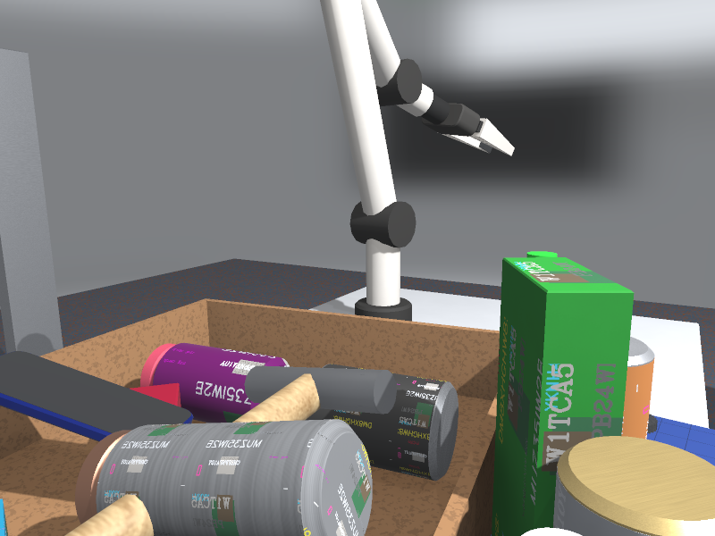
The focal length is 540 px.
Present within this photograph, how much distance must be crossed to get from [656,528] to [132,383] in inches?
20.57

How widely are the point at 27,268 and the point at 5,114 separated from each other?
55.8 cm

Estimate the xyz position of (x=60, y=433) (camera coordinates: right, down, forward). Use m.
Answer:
(-0.271, 0.151, 0.492)

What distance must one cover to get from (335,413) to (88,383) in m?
0.185

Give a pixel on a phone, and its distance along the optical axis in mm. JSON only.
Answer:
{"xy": [78, 398], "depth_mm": 374}

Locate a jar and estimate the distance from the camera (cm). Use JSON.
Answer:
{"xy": [234, 478], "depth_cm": 22.8}

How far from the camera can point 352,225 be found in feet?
2.624

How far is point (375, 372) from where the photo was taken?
0.332 m

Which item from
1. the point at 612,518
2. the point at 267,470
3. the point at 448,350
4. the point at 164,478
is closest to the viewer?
the point at 612,518

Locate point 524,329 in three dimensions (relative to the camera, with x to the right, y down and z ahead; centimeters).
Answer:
(8.3, 3.1, 27.0)

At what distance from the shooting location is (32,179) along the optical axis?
2.020 metres

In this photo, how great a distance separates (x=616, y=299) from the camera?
0.761 feet

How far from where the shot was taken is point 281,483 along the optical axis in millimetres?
218

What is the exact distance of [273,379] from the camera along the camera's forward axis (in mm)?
371

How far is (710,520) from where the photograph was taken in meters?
0.182

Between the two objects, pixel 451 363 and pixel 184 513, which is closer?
pixel 184 513

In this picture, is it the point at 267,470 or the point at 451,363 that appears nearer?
the point at 267,470

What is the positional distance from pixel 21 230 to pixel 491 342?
6.629ft

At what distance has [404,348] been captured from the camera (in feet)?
1.903
